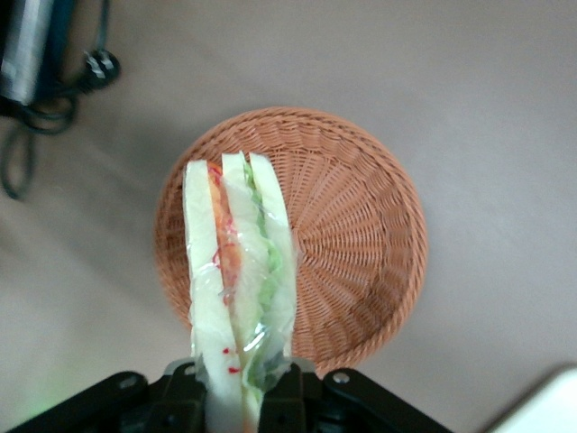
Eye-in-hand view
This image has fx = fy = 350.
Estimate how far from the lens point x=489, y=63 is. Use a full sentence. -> Point x=489, y=63 has a depth from the camera of 36.2 centimetres.
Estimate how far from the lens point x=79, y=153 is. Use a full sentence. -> Point x=79, y=153 has a depth from the camera of 43.5 centimetres.
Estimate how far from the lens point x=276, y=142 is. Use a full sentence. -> Point x=276, y=142 has a depth from the camera of 38.3 centimetres.
